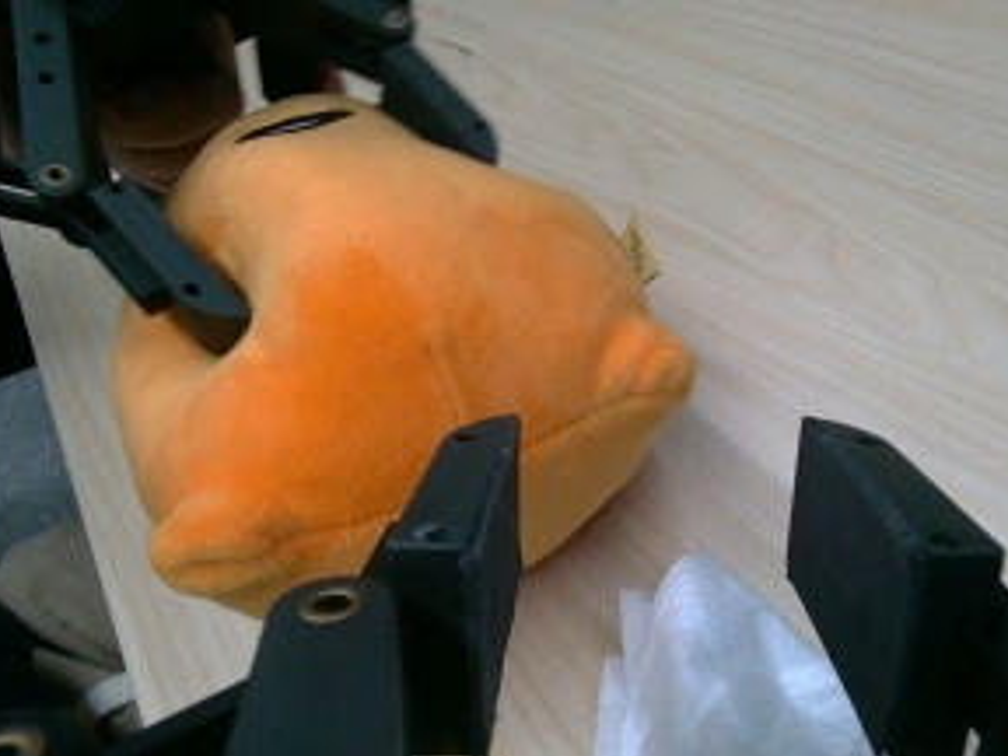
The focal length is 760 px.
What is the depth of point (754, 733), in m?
0.129
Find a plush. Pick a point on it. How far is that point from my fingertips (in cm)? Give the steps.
Where the fingertips would meet: pixel (643, 478), depth ≈ 11.2 cm
Plush: pixel (439, 281), depth ≈ 14.2 cm
Forward = object depth − fingertip depth = 14.2 − 11.2 = 3.0 cm
Right of the fingertips ≈ -3.6 cm
Down from the fingertips ≈ -3.4 cm
Total distance = √(forward² + right² + down²) = √(3.0² + (-3.6)² + (-3.4)²) = 5.8 cm
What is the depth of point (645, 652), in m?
0.157
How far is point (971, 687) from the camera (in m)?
0.073
